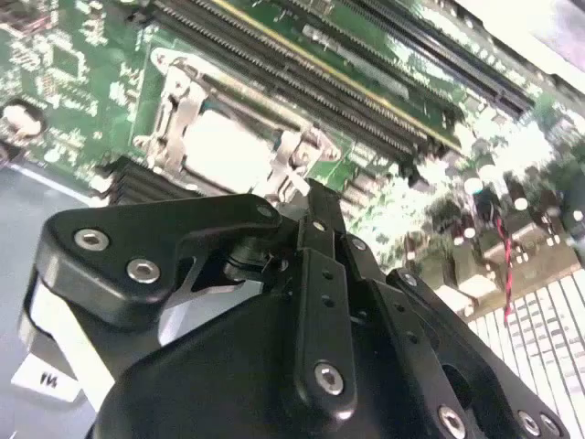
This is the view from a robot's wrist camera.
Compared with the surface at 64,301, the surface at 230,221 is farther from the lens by 0.031 m.
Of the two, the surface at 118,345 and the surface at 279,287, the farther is the surface at 279,287.
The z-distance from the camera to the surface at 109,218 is 0.079 m.
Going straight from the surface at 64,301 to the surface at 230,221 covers 0.043 m.
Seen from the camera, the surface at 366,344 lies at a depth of 0.087 m.
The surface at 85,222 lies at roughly 0.074 m from the camera.
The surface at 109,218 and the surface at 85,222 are 0.005 m apart.
